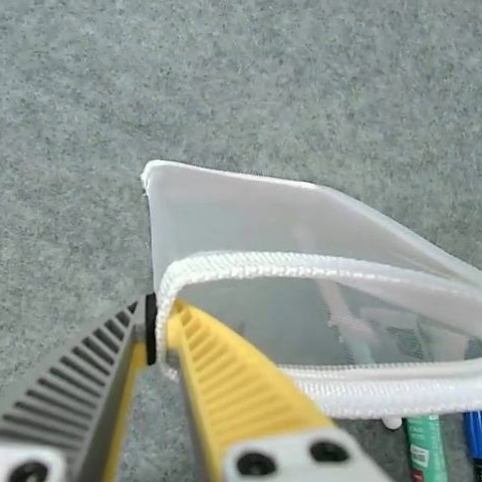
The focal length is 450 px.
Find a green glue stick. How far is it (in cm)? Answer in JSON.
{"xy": [424, 446], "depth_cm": 30.4}
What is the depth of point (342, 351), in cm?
30.0
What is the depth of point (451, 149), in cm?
33.8
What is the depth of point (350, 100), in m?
0.332
